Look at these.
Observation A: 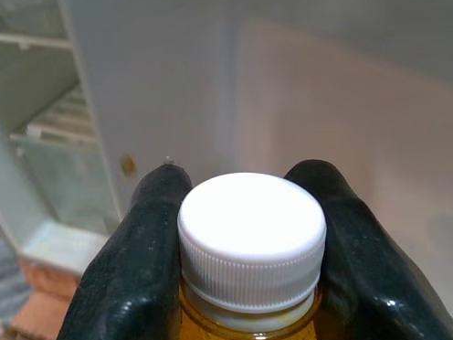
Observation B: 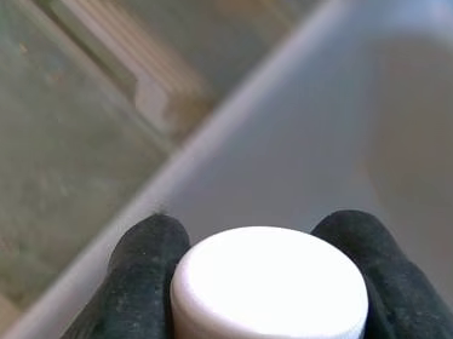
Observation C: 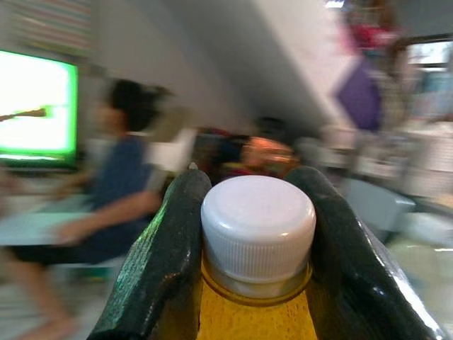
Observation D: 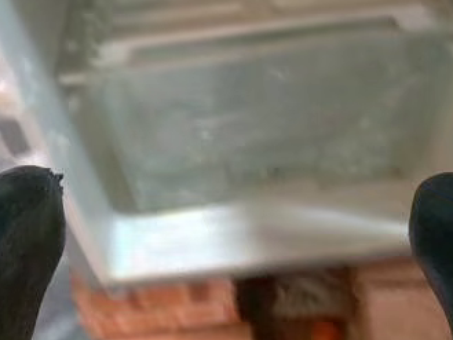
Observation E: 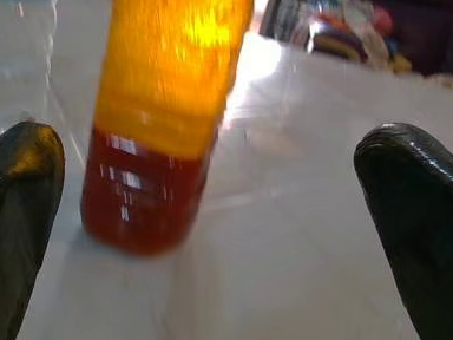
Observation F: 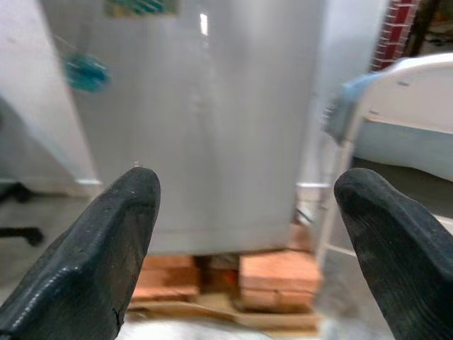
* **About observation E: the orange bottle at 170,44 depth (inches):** 7.2
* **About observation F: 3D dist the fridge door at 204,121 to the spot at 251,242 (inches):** 15.0
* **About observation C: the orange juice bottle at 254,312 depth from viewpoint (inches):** 2.6
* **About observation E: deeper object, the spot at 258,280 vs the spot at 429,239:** spot at 258,280
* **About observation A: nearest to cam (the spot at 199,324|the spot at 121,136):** spot at 199,324
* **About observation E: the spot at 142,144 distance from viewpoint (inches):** 8.0
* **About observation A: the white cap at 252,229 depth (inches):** 2.5
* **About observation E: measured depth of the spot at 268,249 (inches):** 10.6
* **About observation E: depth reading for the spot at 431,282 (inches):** 3.3
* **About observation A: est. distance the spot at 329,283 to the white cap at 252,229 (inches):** 0.7
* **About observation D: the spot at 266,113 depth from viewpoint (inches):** 22.9
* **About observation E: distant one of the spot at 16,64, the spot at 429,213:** spot at 16,64
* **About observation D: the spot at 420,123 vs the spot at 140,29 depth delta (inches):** 4.2
